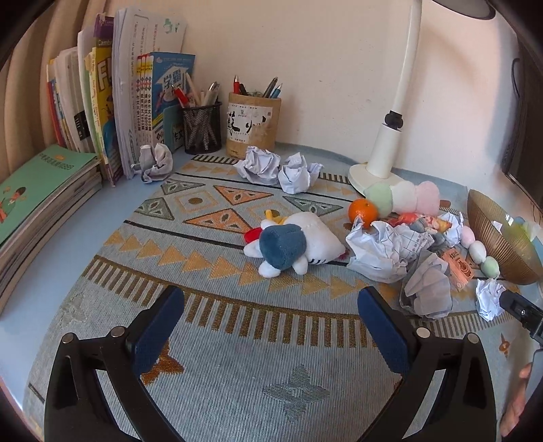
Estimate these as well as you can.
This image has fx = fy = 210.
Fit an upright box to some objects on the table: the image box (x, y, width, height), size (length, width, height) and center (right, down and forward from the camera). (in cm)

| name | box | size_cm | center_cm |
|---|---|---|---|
| white plush toy | [244, 212, 101, 66] | [8.1, 4.5, 4.1] | [2.1, 2.5, 18.3] |

